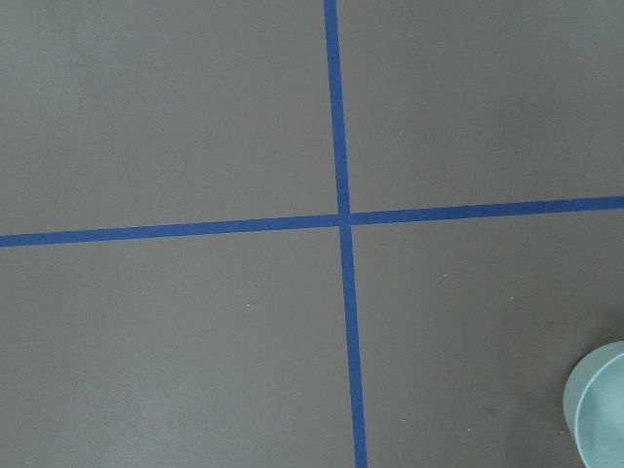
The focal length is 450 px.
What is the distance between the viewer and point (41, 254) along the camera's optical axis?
0.400 metres

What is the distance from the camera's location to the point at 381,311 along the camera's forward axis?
37.8 cm

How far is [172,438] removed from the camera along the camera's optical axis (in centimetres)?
40.0

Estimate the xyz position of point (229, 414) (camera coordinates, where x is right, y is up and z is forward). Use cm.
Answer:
(-7.2, -15.6, 39.4)

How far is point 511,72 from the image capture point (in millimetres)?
358

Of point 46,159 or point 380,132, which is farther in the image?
point 46,159

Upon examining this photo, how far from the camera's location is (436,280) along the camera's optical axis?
14.68 inches

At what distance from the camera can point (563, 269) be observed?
1.194ft

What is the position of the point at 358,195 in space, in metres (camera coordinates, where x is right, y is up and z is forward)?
(0.038, 0.033, 0.374)

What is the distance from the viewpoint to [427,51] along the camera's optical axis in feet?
1.188

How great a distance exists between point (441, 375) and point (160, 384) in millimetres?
242

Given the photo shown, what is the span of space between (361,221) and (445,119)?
106 millimetres

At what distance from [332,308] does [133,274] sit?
176mm

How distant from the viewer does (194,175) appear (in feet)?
1.260

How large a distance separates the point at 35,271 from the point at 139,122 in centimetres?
16.3

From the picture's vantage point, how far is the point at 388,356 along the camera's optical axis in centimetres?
38.0

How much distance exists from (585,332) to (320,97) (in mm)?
288

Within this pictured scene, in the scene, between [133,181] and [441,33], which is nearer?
[441,33]

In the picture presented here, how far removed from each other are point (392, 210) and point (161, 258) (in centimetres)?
20.1

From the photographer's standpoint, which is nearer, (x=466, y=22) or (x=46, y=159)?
(x=466, y=22)

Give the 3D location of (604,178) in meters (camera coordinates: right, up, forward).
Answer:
(0.231, 0.045, 0.357)
